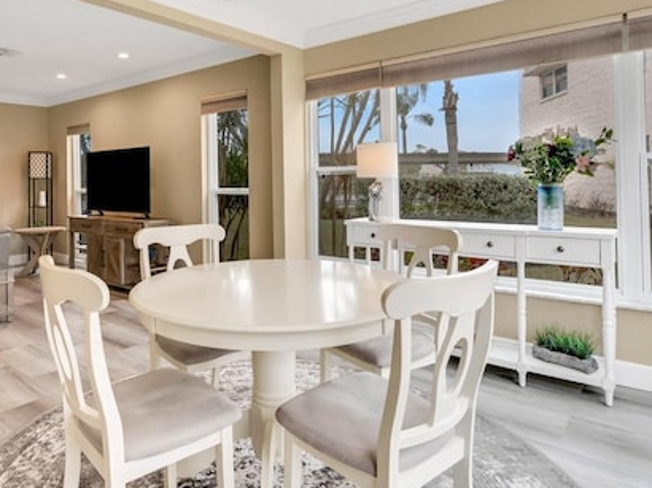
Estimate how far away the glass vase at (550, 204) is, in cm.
285.5
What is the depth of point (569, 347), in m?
2.780
